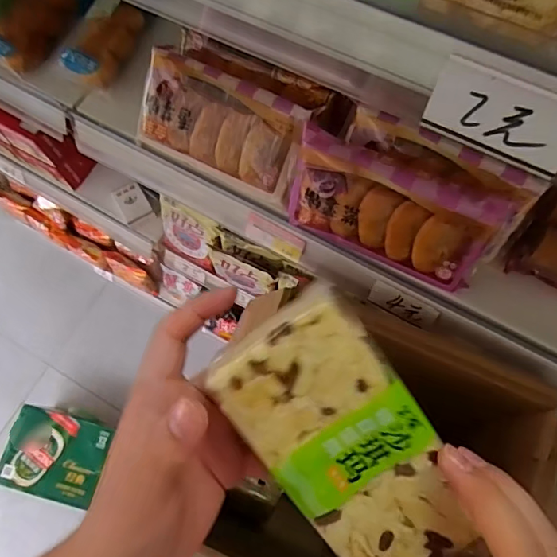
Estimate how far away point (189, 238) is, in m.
0.868
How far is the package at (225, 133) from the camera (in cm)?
51.2
